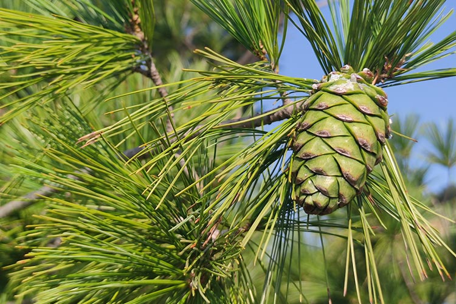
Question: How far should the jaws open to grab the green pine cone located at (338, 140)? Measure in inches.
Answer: 2.6 in

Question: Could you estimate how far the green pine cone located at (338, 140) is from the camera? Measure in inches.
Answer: 20.7 in

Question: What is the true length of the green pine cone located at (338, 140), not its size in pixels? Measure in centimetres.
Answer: 11.3 cm

